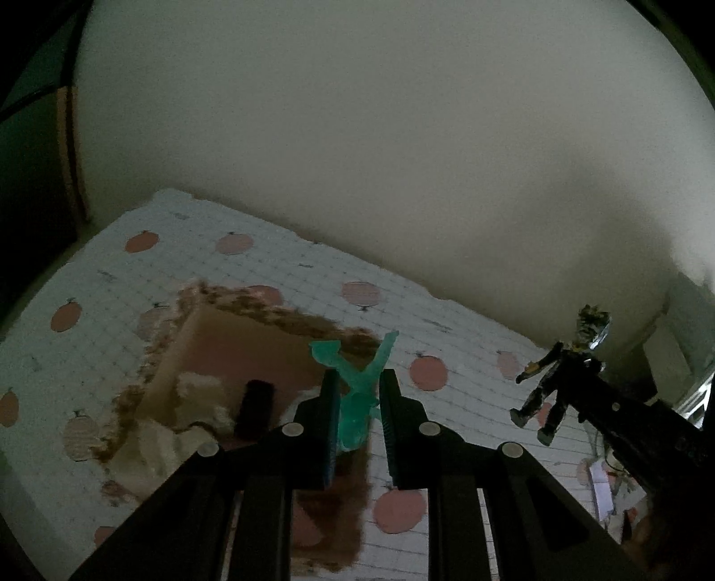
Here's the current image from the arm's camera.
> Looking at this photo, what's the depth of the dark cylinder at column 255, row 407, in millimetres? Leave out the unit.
272
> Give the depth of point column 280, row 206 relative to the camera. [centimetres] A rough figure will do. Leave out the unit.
54
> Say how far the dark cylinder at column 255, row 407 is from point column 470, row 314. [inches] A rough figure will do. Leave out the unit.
17
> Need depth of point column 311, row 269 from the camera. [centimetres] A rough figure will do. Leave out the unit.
47
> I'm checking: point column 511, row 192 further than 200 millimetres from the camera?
yes
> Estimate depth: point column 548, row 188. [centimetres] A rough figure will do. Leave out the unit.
36
